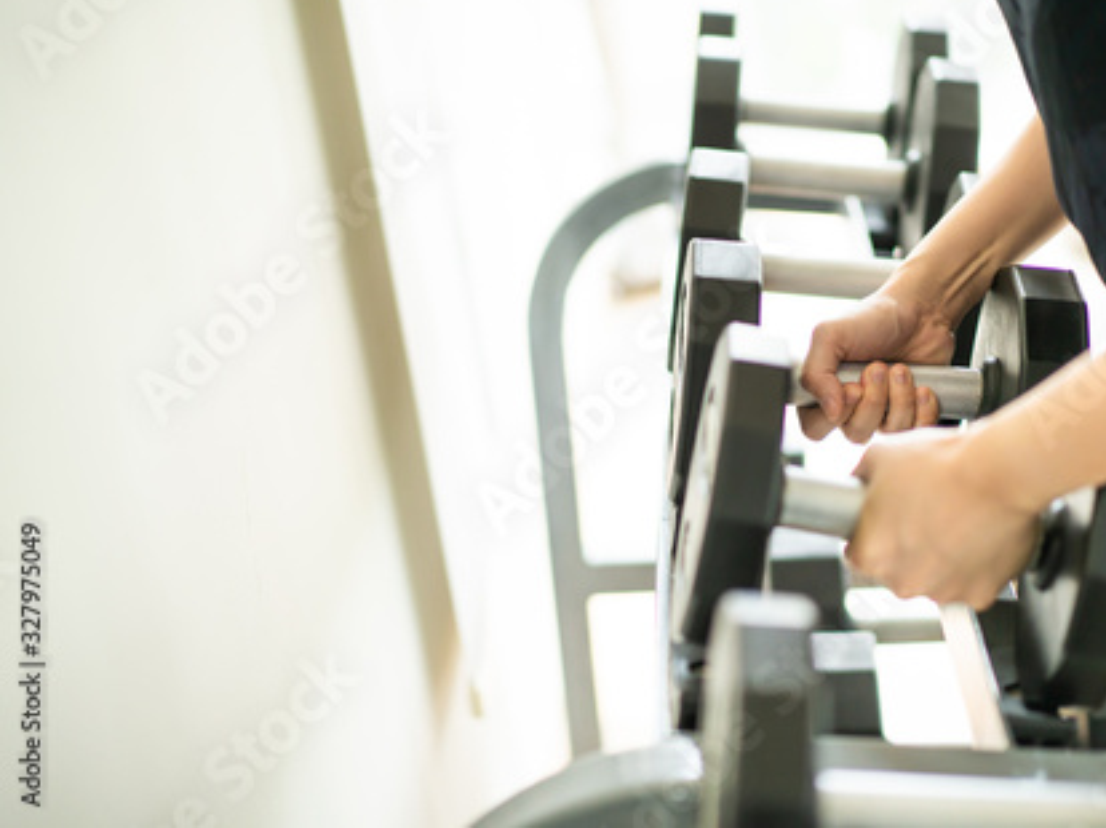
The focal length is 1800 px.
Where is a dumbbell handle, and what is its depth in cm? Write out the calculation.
Position in the image: (848, 506)
Edge pixels: (784, 498), (1061, 530)
Size in pixels = √((1061 - 784)² + (530 - 498)²) = 279 px
Actual size ≈ 14.0 cm
Distance from the camera = focal length · actual size / size in pixels = 1800 · 14.0 / 279 = 90.3 cm
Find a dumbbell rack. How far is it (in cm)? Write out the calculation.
Position in the image: (557, 436)
Edge pixels: (573, 751), (599, 190)
Size in pixels = √((599 - 573)² + (751 - 190)²) = 562 px
Actual size ≈ 46.2 cm
Distance from the camera = focal length · actual size / size in pixels = 1800 · 46.2 / 562 = 148.0 cm
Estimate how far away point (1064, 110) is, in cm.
96.2
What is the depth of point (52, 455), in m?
0.88
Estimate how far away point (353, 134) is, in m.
1.31
